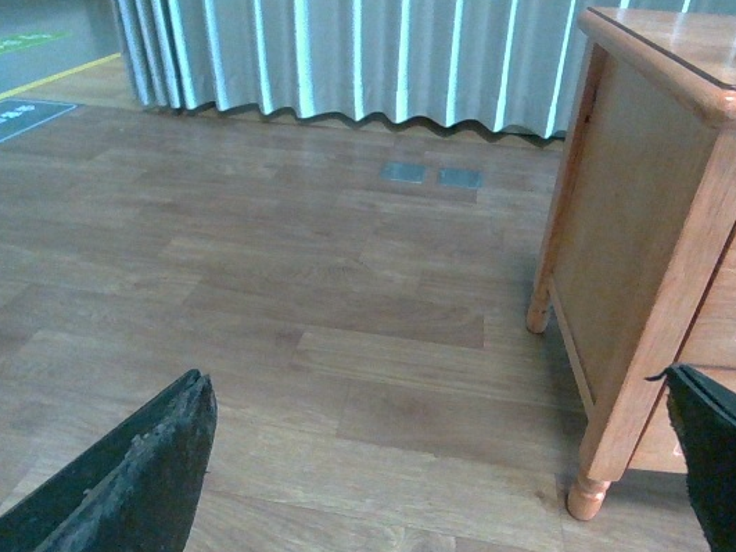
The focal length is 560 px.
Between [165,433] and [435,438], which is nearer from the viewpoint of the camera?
[165,433]

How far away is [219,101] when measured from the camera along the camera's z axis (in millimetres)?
1901

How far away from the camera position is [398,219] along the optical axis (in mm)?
1325

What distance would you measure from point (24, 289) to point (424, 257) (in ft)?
2.567

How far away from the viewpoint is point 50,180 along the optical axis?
145.0 centimetres

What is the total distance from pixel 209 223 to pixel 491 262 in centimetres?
64.1

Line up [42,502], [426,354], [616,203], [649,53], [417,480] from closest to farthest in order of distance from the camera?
1. [42,502]
2. [649,53]
3. [616,203]
4. [417,480]
5. [426,354]

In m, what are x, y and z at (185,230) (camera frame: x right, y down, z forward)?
(-0.409, -0.101, 1.244)

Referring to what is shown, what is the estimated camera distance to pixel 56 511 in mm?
65

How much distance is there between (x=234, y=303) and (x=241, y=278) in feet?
0.275

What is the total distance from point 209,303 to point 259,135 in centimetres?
91.8

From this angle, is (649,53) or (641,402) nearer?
(649,53)

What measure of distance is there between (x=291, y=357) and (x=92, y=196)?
0.804m

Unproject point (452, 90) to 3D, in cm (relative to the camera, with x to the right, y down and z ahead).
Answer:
(26.8, -58.7, 175.1)

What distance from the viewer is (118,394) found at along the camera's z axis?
830 millimetres

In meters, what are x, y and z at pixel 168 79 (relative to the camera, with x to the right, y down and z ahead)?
(-0.674, -0.663, 1.880)

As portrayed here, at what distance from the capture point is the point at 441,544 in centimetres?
63.0

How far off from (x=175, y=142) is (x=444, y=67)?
86.4 cm

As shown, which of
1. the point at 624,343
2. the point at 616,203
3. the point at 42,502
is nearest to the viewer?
the point at 42,502

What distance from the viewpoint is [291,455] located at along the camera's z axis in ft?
2.422

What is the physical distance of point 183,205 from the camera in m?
1.351

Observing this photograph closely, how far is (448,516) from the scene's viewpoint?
0.662 metres
